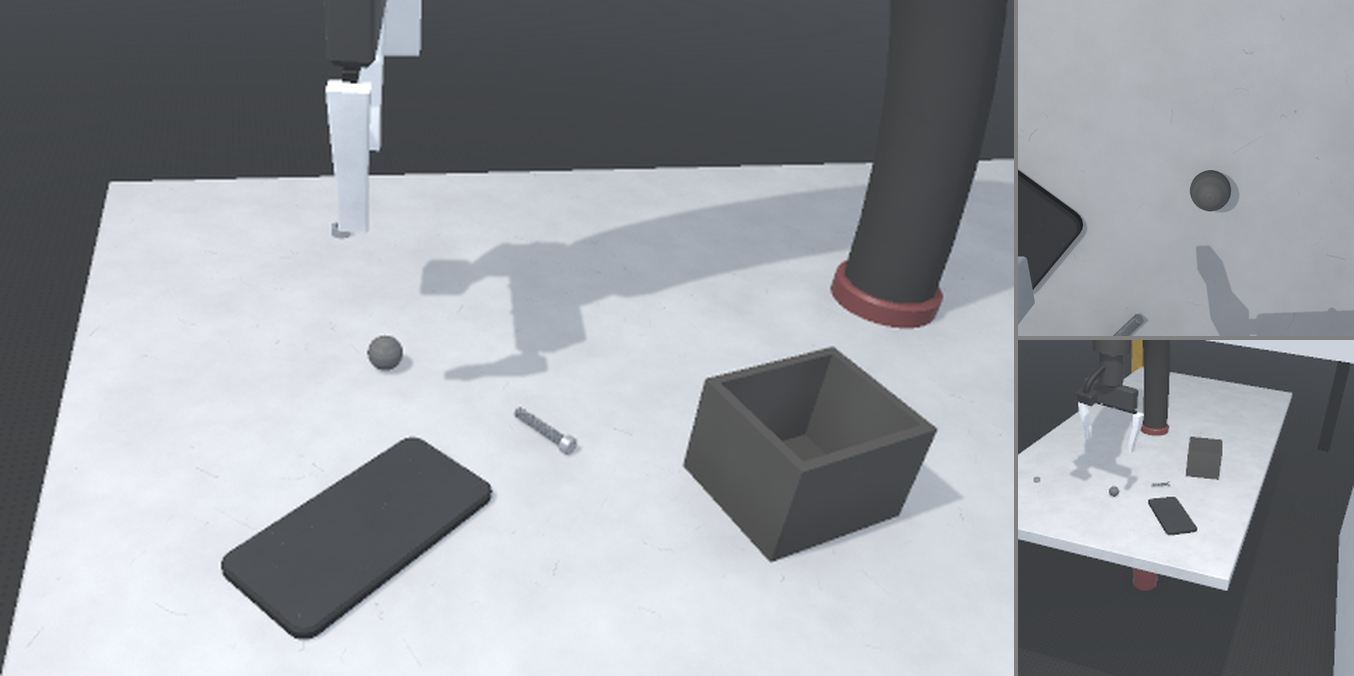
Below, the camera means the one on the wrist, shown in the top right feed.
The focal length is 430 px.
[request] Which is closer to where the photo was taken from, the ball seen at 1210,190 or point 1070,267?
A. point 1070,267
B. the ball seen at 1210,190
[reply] B
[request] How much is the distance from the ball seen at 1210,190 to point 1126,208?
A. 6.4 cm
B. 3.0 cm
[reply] A
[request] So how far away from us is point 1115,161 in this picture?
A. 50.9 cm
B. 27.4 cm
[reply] B
